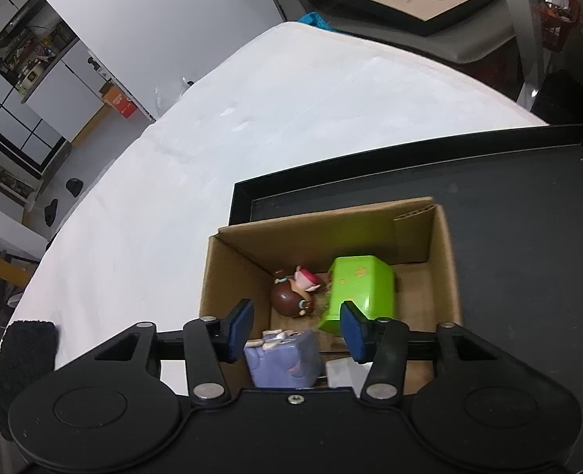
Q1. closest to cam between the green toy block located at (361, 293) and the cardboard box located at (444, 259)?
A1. cardboard box

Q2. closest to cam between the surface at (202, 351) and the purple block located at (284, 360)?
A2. surface at (202, 351)

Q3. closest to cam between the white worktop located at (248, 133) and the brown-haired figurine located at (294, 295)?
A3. brown-haired figurine

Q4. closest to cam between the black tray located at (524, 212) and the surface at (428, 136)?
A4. black tray located at (524, 212)

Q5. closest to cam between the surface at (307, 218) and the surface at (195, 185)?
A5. surface at (307, 218)

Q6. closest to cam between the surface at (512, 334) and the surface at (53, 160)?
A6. surface at (512, 334)

